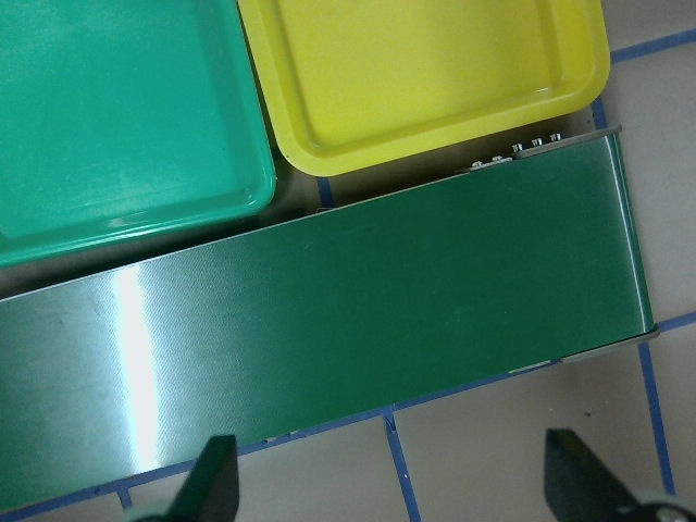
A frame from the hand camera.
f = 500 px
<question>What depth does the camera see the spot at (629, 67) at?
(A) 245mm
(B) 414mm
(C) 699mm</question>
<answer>B</answer>
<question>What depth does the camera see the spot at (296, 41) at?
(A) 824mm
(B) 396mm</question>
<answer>B</answer>
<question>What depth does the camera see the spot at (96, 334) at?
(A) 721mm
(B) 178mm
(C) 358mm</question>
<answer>C</answer>
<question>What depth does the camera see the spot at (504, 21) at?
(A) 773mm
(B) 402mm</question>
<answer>B</answer>
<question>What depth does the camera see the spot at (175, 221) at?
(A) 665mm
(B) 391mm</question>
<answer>B</answer>
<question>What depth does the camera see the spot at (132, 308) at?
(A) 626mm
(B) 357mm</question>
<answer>B</answer>
